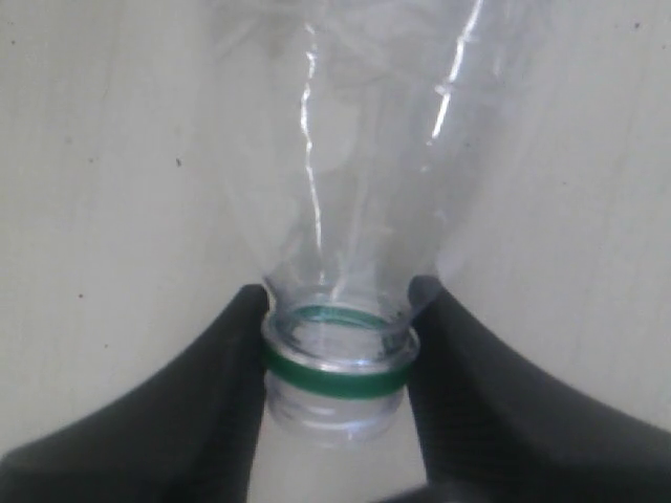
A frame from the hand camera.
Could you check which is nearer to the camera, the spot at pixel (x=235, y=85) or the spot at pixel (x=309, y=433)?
spot at pixel (x=309, y=433)

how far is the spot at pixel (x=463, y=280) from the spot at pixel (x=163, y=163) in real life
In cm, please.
9.0

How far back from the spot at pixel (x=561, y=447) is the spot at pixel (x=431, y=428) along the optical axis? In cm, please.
4.3

